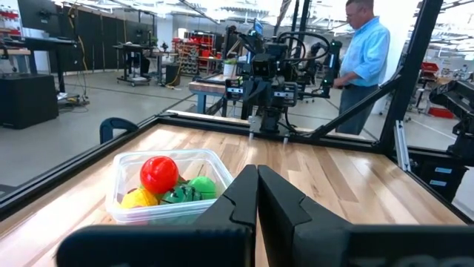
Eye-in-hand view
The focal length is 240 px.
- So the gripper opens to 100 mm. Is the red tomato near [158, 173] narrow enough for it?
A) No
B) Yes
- B
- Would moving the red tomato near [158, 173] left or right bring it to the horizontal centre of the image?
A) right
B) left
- A
